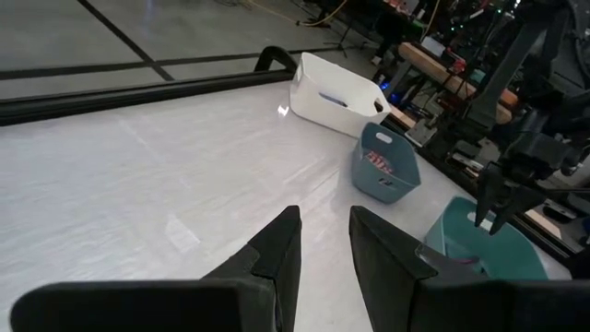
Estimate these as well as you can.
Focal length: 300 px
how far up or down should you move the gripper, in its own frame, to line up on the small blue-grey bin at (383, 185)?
Down: 0.141m
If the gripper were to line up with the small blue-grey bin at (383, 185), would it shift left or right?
Right
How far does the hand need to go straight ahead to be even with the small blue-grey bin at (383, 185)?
About 0.360m
